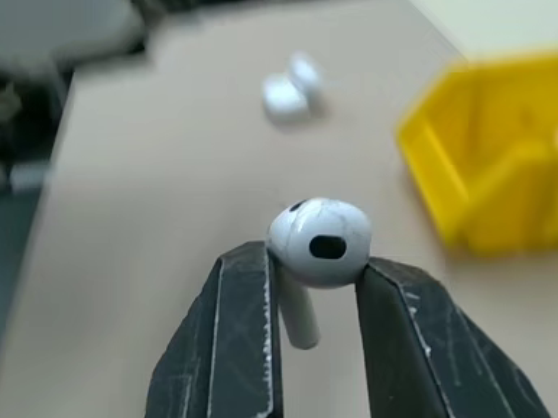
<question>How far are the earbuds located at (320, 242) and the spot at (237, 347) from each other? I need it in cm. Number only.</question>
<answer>3.1</answer>
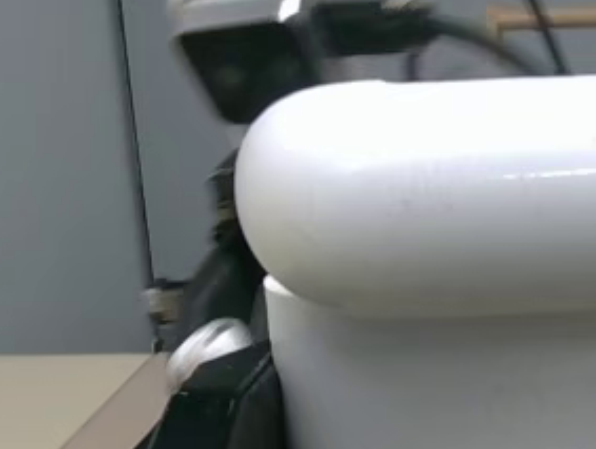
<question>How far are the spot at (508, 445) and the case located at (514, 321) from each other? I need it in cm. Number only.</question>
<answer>1.5</answer>
